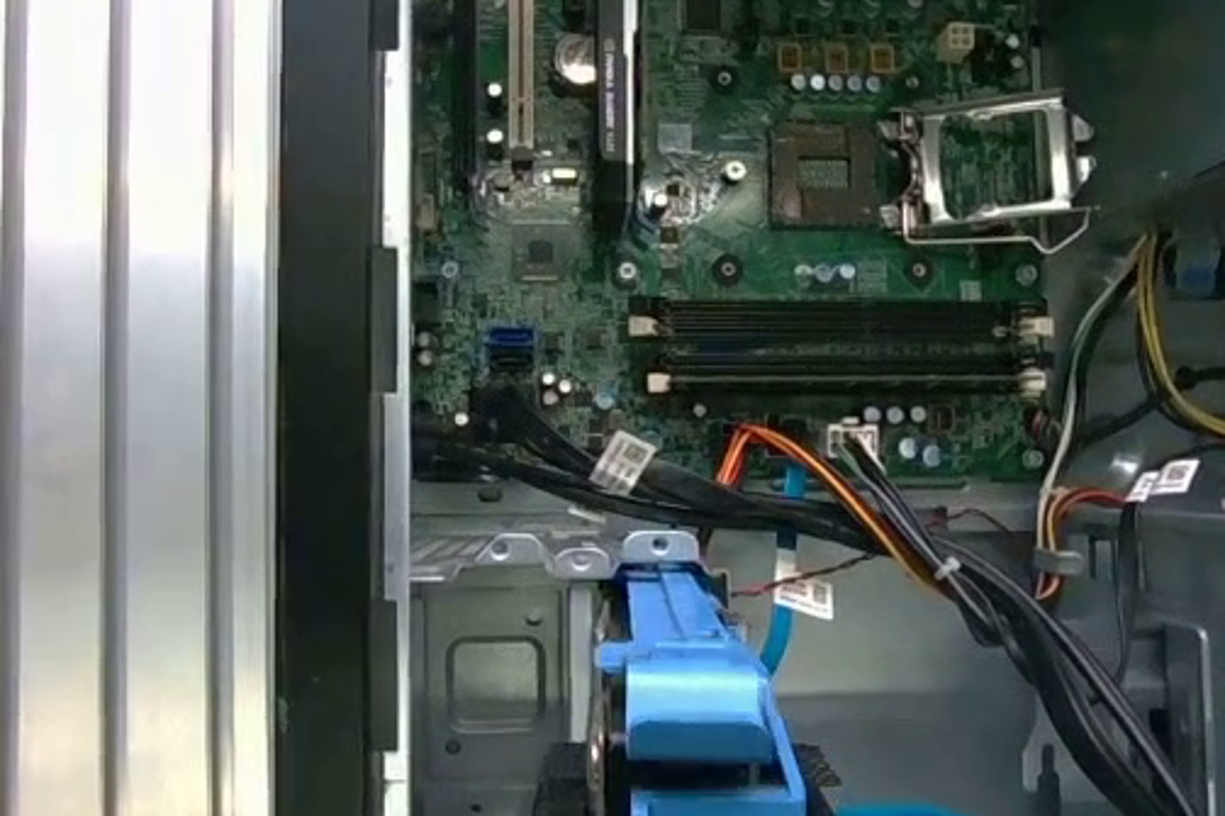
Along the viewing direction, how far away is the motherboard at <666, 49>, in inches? About 14.8 inches.
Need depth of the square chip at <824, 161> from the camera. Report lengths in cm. About 37.5 centimeters.
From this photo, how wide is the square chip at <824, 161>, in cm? About 4.1 centimeters.
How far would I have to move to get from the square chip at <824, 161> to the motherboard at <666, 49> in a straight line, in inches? About 3.0 inches.
